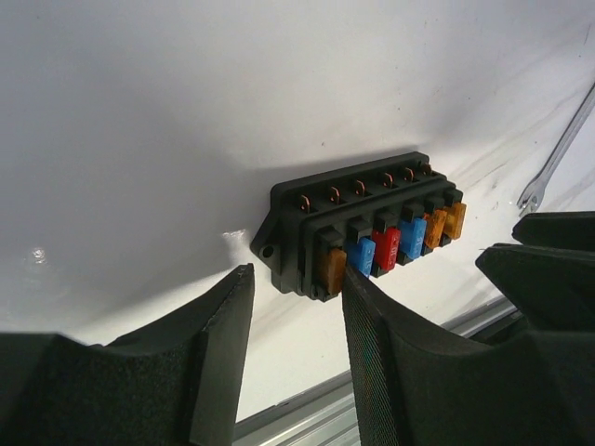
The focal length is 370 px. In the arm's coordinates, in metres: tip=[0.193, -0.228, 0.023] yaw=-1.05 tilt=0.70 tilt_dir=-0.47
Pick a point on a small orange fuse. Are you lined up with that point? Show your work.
Small orange fuse: pixel (456, 217)
Where the gripper would land, going straight down: (270, 258)
Offset right in the picture: about 0.092 m
Offset up in the picture: about 0.003 m
Picture right, in the arm's axes = (cos(yaw), sin(yaw)) = (cos(-1.05), sin(-1.05)) = (0.498, -0.867)
Picture up, in the arm's axes = (-sin(yaw), cos(yaw)) = (0.867, 0.498)
Move = offset right * picture right + offset up * picture up = 0.092 * (0.498, -0.867) + 0.003 * (0.867, 0.498) = (0.048, -0.078) m
Target = tip + move = (0.193, -0.228) + (0.048, -0.078) = (0.241, -0.306) m
Length of the move = sqrt(0.048^2 + (-0.078)^2) = 0.092 m
Lined up (within 0.02 m)? 0.092 >= 0.02, so no
